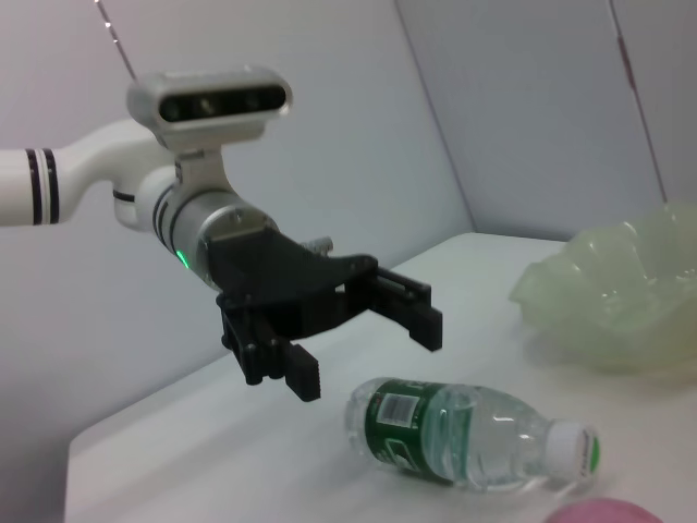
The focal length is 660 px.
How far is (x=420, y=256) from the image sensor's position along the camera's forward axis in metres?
0.957

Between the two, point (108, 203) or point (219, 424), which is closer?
point (219, 424)

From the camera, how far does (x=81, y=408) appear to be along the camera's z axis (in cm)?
82.8

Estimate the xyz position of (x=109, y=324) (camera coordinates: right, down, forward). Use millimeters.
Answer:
(-308, 77, 831)

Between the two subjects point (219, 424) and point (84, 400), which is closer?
point (219, 424)

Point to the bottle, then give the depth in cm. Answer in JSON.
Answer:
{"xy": [469, 435], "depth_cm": 39.6}

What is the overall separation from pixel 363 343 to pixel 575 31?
379mm

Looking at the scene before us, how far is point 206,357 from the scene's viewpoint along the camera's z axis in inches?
34.70

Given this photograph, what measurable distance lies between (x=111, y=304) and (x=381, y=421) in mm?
508

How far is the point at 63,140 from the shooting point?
0.783 m

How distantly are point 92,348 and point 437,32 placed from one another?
1.940 feet

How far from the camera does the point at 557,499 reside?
383mm

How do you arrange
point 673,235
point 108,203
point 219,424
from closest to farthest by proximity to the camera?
point 673,235, point 219,424, point 108,203

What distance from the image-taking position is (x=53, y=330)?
0.807 meters

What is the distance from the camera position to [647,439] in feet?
1.318

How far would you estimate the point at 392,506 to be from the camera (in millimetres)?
437

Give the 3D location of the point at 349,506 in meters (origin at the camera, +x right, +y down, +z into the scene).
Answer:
(-0.005, 0.167, 0.456)

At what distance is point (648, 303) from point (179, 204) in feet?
1.284
